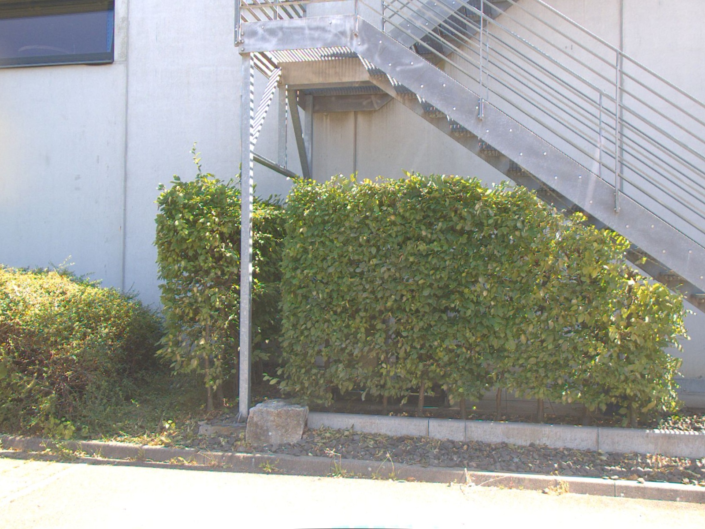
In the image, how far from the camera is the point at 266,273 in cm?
673

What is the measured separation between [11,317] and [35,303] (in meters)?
0.22

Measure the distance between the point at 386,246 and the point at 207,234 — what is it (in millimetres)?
1515

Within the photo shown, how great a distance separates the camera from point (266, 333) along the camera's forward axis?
6.98 meters

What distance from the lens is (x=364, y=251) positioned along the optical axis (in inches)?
224

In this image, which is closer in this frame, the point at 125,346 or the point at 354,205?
the point at 354,205

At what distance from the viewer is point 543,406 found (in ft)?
19.5

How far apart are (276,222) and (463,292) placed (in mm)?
2225

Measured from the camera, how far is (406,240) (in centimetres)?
567

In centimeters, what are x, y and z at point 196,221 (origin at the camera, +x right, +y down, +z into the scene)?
(-134, -35, 611)

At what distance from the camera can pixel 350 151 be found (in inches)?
319

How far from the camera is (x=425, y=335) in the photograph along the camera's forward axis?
5662mm

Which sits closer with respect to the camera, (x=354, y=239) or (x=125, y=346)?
(x=354, y=239)

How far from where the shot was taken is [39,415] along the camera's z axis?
6.14 metres

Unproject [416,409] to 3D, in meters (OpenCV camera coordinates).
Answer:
(0.57, 1.23, 6.33)

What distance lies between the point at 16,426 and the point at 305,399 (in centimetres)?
249

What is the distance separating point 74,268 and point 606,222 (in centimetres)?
633

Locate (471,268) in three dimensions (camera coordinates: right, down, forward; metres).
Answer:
(0.92, 0.03, 5.51)

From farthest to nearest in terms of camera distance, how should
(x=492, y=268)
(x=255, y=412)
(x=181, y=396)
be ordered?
1. (x=181, y=396)
2. (x=255, y=412)
3. (x=492, y=268)

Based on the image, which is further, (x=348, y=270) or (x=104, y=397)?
(x=104, y=397)

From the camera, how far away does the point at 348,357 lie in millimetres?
5751

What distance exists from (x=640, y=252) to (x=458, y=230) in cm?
156

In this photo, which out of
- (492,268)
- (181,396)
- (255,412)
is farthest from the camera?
(181,396)
